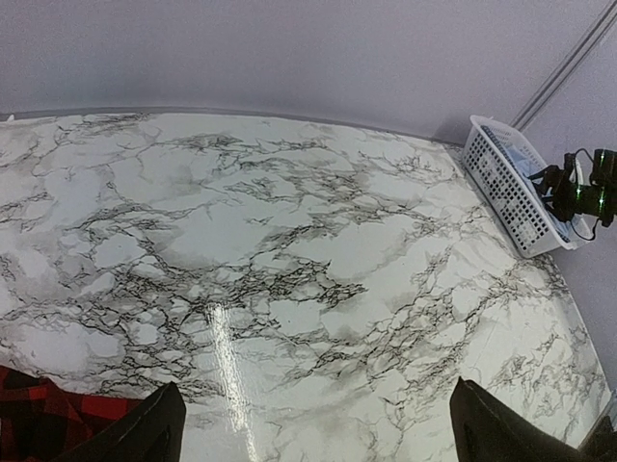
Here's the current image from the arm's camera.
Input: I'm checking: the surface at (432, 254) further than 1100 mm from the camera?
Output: No.
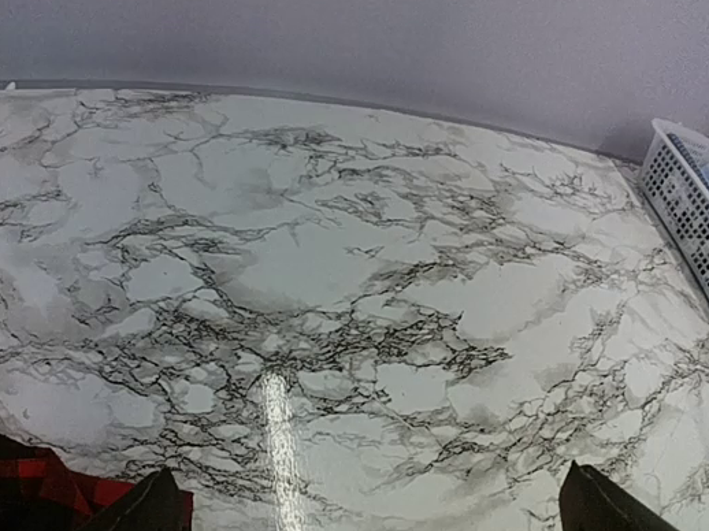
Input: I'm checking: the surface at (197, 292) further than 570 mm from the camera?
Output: No.
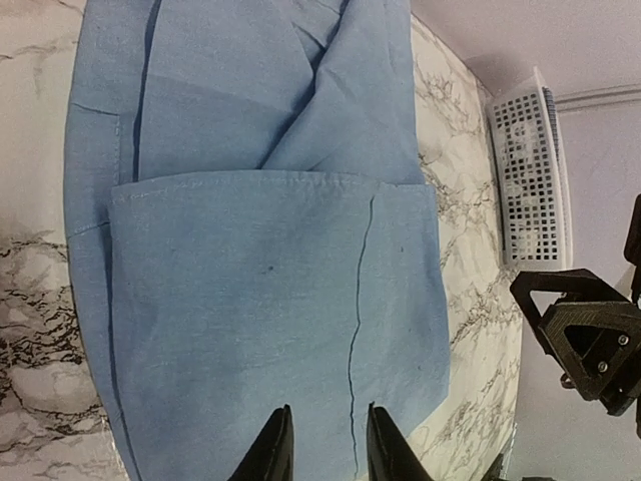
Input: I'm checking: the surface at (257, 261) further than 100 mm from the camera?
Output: Yes.
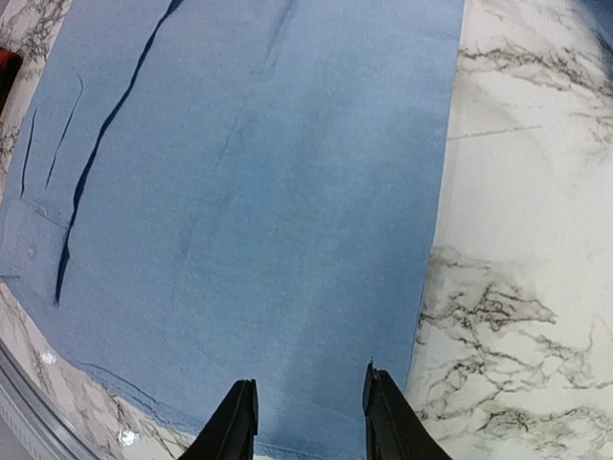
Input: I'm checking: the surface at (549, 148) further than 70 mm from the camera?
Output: Yes.
